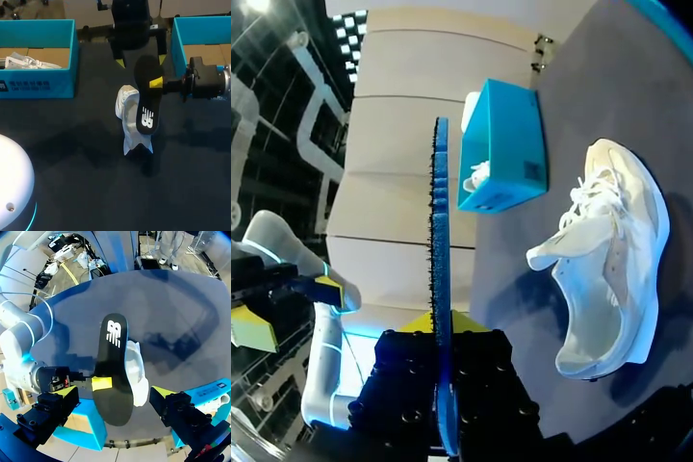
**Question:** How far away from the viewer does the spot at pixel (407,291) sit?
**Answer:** ~1.86 m

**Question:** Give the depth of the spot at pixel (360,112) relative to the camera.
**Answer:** ~1.57 m

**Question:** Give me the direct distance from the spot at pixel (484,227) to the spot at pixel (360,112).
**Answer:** ~1.74 m

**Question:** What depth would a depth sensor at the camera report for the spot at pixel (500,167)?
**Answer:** ~0.39 m

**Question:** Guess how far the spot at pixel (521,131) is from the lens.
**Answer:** ~0.41 m

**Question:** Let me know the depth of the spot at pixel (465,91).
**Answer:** ~1.66 m

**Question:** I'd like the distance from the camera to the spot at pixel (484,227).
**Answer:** ~0.86 m

